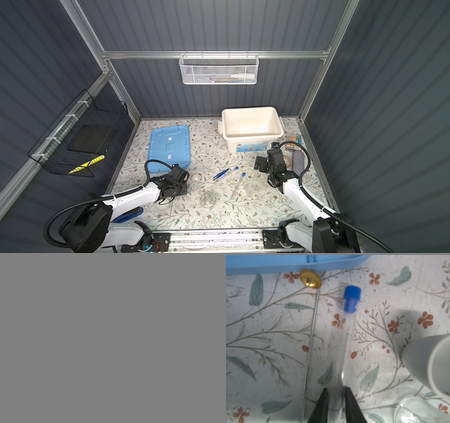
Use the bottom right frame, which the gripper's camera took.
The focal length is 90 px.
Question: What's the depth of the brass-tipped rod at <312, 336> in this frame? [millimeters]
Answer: 95 millimeters.

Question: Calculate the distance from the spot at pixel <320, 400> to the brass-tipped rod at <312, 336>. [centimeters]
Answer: 5.3 centimeters.

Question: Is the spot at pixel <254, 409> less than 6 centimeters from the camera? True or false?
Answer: False.

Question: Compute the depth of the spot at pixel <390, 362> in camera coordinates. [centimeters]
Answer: 10.2 centimeters.

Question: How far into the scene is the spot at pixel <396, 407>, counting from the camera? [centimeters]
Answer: 10.4 centimeters.

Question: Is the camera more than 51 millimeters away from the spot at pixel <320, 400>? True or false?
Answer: True.

